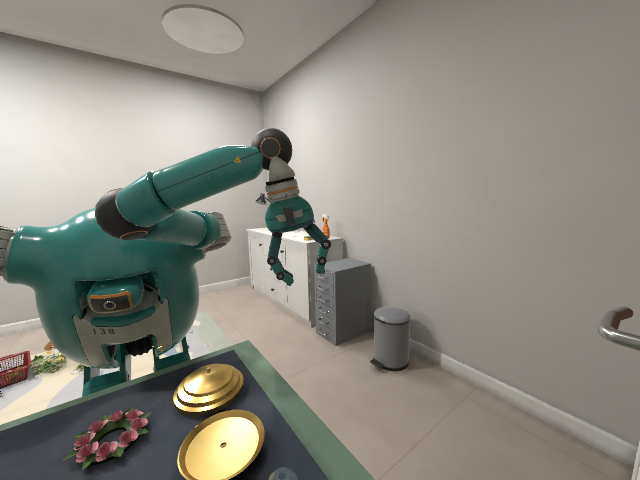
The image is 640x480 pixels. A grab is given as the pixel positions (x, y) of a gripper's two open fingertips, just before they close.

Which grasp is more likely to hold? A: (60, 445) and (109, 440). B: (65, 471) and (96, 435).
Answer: A

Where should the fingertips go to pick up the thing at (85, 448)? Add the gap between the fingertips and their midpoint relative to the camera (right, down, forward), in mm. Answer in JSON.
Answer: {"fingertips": [[55, 465], [106, 440]], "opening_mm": 58, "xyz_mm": [-359, 320, 400]}

